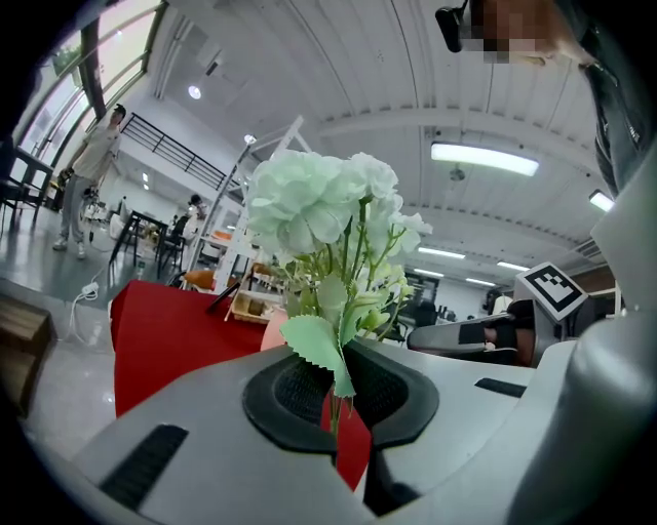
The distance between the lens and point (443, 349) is 12 centimetres.
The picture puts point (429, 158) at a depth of 164 centimetres.
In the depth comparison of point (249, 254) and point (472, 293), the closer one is point (249, 254).
